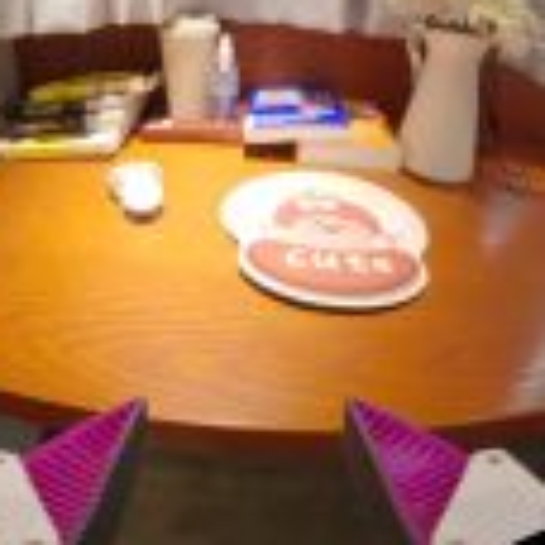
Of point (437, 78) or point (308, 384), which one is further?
point (437, 78)

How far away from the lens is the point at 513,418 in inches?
9.50

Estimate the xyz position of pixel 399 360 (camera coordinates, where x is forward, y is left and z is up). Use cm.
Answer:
(28.0, -8.9, -6.2)

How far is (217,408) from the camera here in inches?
9.58

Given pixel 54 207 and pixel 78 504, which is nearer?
pixel 78 504

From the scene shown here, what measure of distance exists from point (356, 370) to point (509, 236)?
0.924 ft

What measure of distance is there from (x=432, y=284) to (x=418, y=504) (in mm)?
287

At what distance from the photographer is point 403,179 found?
51.9cm

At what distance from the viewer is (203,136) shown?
0.581 m

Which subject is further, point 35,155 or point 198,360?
point 35,155

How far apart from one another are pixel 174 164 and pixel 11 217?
218 millimetres

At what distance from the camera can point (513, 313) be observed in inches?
12.71

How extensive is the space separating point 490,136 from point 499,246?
40.8cm

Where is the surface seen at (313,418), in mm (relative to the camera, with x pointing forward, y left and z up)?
(242, -25, -88)

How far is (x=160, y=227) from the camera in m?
0.397

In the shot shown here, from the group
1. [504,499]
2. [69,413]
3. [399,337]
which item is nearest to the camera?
[504,499]

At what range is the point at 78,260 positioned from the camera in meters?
0.345

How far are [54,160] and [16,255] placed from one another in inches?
9.25

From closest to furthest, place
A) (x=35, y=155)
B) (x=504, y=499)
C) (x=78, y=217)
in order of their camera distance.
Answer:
(x=504, y=499)
(x=78, y=217)
(x=35, y=155)

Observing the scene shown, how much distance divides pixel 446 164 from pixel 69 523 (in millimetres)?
553

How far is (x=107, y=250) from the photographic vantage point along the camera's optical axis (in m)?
0.360

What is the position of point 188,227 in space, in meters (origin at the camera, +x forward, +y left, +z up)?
(0.399, 0.081, 0.044)

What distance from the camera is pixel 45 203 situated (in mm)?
419
